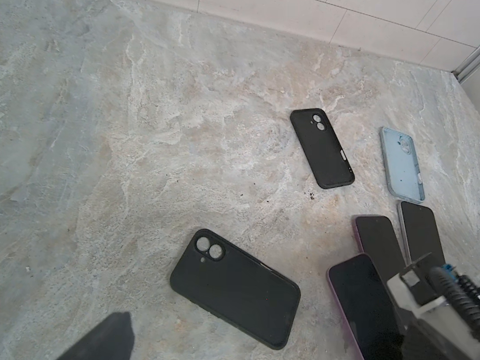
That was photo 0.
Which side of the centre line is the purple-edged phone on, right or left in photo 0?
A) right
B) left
A)
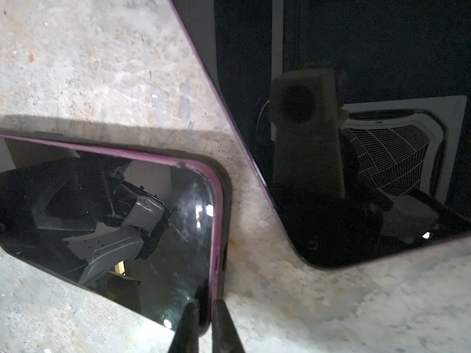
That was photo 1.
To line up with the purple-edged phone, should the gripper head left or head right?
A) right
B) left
B)
